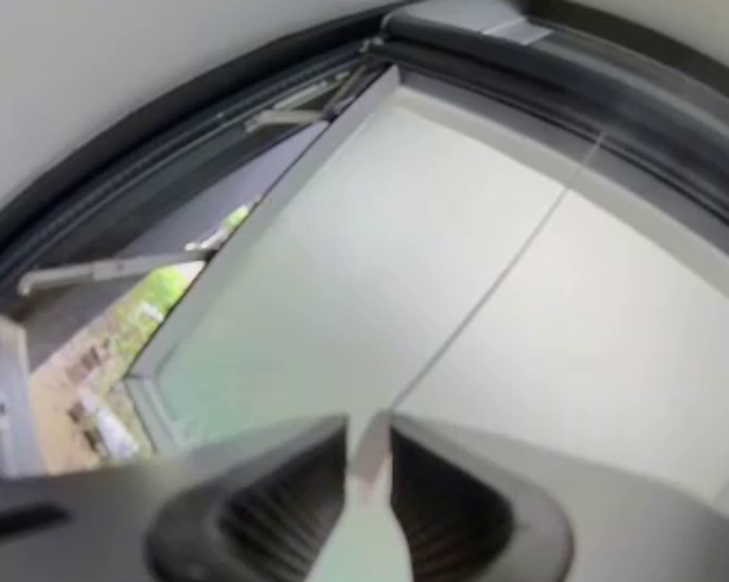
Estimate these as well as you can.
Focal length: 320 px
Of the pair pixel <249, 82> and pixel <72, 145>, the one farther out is pixel <249, 82>.
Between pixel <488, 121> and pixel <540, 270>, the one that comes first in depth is pixel <540, 270>.
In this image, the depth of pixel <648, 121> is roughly 0.275 m.
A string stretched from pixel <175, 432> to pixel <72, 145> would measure 0.475 m.
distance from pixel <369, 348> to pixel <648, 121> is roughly 0.453 m
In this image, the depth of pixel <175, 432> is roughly 0.499 m.
